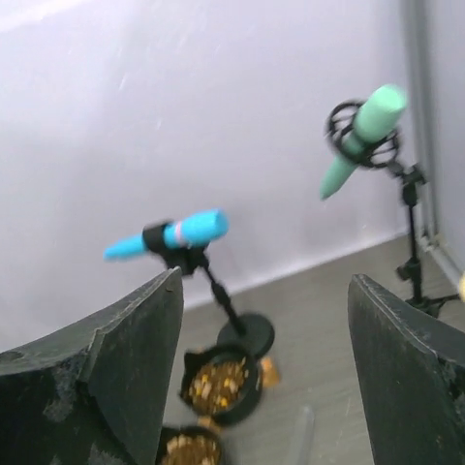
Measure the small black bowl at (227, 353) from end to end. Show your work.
True span ≈ 13.3 cm
Edge pixels: (220, 345), (220, 426)
Apparent span = 426 - 345 = 81 px
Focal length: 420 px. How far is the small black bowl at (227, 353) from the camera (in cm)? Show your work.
Distance from the camera = focal length * true span / apparent span = 420 * 13.3 / 81 = 69.0 cm
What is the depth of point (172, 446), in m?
0.613
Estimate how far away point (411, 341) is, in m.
0.085
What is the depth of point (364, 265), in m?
0.828
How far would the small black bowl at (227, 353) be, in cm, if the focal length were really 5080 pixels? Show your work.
Distance from the camera = focal length * true span / apparent span = 5080 * 13.3 / 81 = 834.1 cm
